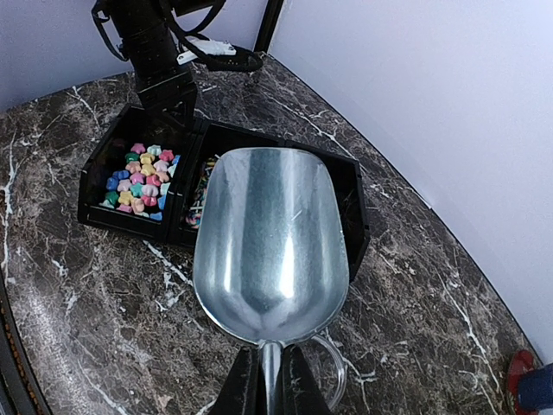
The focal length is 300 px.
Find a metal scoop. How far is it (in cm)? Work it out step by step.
Location: (271, 280)
Endpoints: (193, 281), (347, 281)
Size in pixels = 347 - 193 = 154 px
Real size: about 6.0 cm
Depth = focal length * real size / size in pixels = 300 * 6.0 / 154 = 11.7 cm
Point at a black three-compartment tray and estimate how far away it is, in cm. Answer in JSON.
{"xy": [210, 138], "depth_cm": 41.7}
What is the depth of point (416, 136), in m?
0.556
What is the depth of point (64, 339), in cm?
25.5
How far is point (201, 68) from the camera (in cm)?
61.9
